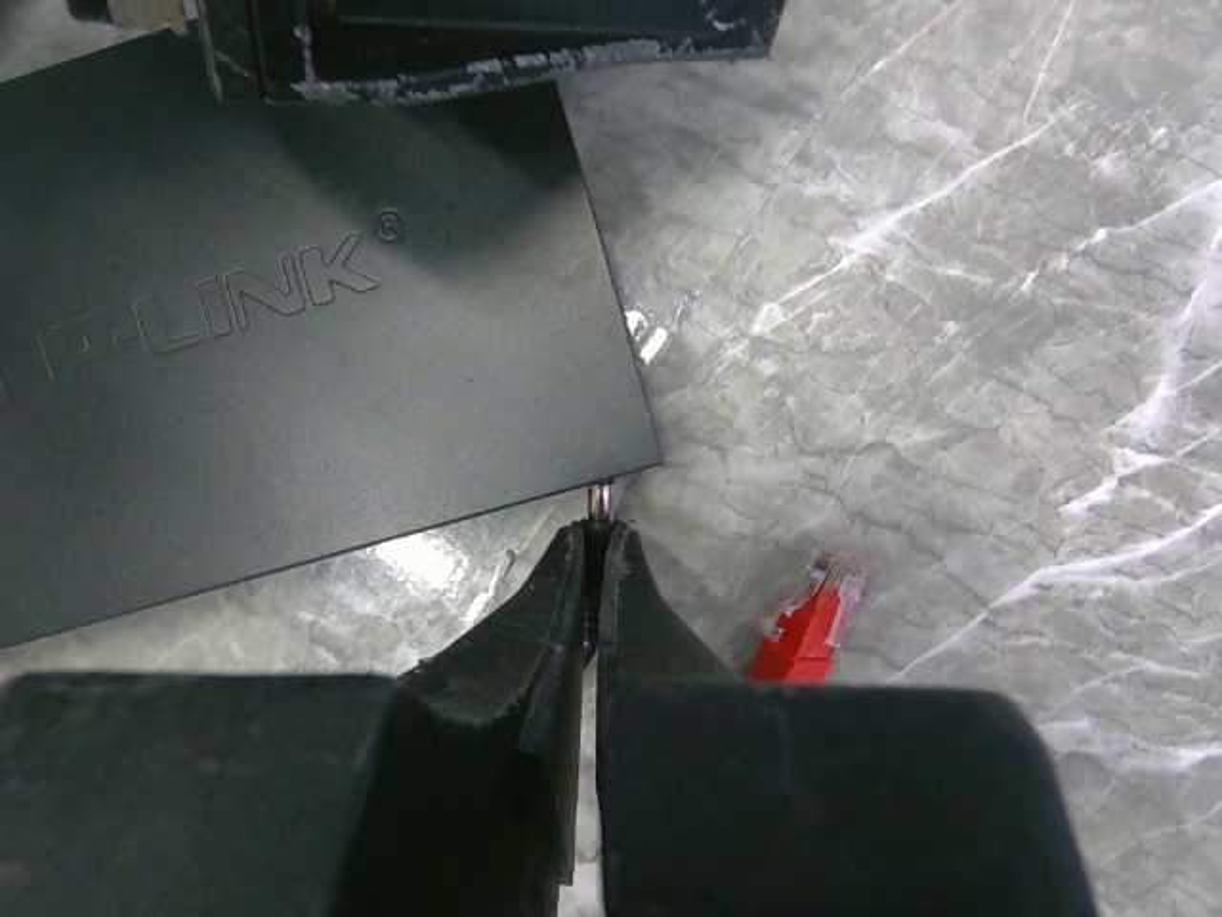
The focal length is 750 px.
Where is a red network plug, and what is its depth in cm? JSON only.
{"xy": [812, 616], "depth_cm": 14.3}
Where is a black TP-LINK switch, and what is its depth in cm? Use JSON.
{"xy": [287, 325], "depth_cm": 14.1}
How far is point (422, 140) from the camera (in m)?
0.14
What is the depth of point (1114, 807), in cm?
15.5
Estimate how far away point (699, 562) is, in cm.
15.8
